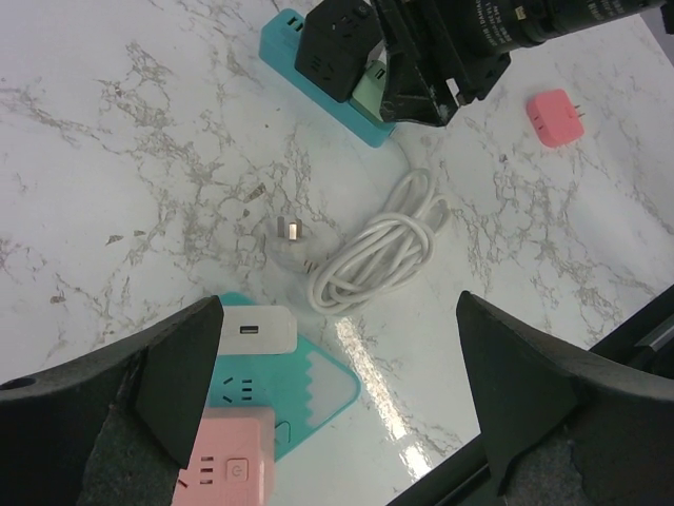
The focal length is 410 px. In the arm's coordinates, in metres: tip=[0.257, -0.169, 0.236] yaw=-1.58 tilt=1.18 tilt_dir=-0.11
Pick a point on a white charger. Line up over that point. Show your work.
White charger: at (254, 329)
Going straight down, the gripper lands at: (294, 338)
Gap right in the image ≈ -0.026 m
Gap up in the image ≈ 0.005 m
Image right, in the arm's axes = (cos(yaw), sin(yaw)) = (cos(-1.58), sin(-1.58)) = (-0.009, -1.000)
Image up, in the arm's axes = (-sin(yaw), cos(yaw)) = (1.000, -0.009)
Move = gap right * image right + gap up * image up = -0.026 * (-0.009, -1.000) + 0.005 * (1.000, -0.009) = (0.005, 0.026) m
Target = tip + move = (0.257, -0.169) + (0.005, 0.026) = (0.262, -0.143) m
Distance to move = sqrt(0.005^2 + 0.026^2) = 0.026 m
Already lined up (within 0.02 m)? 0.026 >= 0.02, so no
